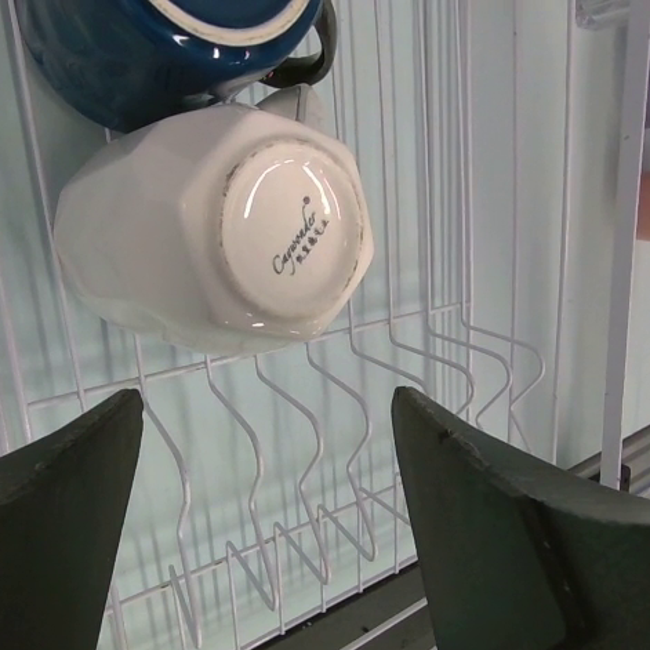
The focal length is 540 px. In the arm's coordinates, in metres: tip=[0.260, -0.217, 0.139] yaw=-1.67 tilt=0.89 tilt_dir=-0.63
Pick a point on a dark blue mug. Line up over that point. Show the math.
Dark blue mug: at (134, 62)
Where the gripper would land: (125, 338)
Offset right in the image ≈ -0.019 m
Offset up in the image ≈ 0.098 m
Image right, in the arm's axes = (cos(yaw), sin(yaw)) = (cos(-1.67), sin(-1.67)) = (-0.099, -0.995)
Image up, in the arm's axes = (-sin(yaw), cos(yaw)) = (0.995, -0.099)
Move = offset right * image right + offset up * image up = -0.019 * (-0.099, -0.995) + 0.098 * (0.995, -0.099) = (0.099, 0.009) m
Target = tip + move = (0.260, -0.217) + (0.099, 0.009) = (0.359, -0.208) m
Length of the move = sqrt(0.099^2 + 0.009^2) = 0.099 m
Lined up to begin with (within 0.02 m)? 0.099 >= 0.02, so no
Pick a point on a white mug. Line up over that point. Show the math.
White mug: at (214, 233)
Where the gripper would land: (125, 338)
Offset right in the image ≈ -0.016 m (measured in the arm's xy plane; from this camera angle, the point appears right of the landing spot)
Offset up in the image ≈ 0.045 m
Image right, in the arm's axes = (cos(yaw), sin(yaw)) = (cos(-1.67), sin(-1.67)) = (-0.099, -0.995)
Image up, in the arm's axes = (-sin(yaw), cos(yaw)) = (0.995, -0.099)
Move = offset right * image right + offset up * image up = -0.016 * (-0.099, -0.995) + 0.045 * (0.995, -0.099) = (0.046, 0.011) m
Target = tip + move = (0.260, -0.217) + (0.046, 0.011) = (0.306, -0.206) m
Length of the move = sqrt(0.046^2 + 0.011^2) = 0.047 m
Lined up to begin with (within 0.02 m)? 0.047 >= 0.02, so no
